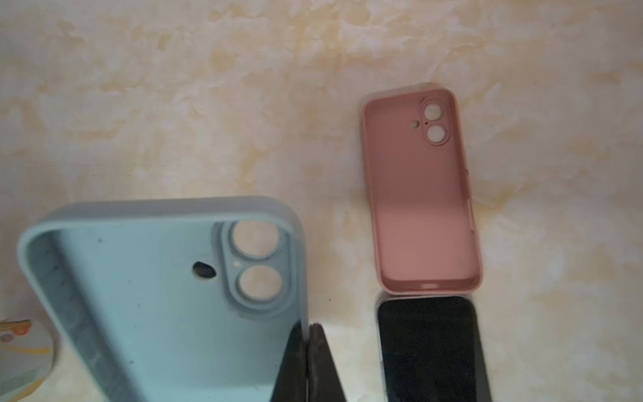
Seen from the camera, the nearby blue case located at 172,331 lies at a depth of 9 cm.
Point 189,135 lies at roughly 24 cm from the camera.
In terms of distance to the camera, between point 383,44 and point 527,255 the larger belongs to point 383,44.
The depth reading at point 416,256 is 21 cm.
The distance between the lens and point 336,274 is 21 cm.
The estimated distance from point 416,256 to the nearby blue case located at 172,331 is 17 cm.
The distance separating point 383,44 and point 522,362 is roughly 26 cm.
